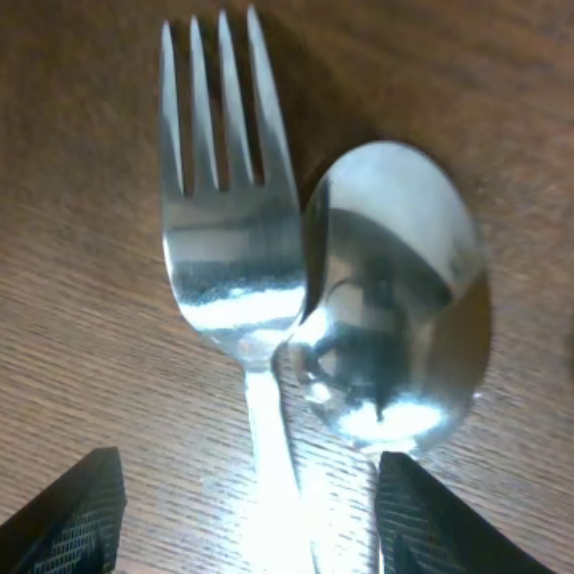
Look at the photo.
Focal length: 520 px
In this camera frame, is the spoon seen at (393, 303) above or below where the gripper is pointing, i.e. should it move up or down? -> Needs to go up.
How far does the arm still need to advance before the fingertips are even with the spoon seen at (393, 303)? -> Still 2.5 cm.
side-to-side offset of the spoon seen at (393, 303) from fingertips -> 3.1 cm to the right or so.
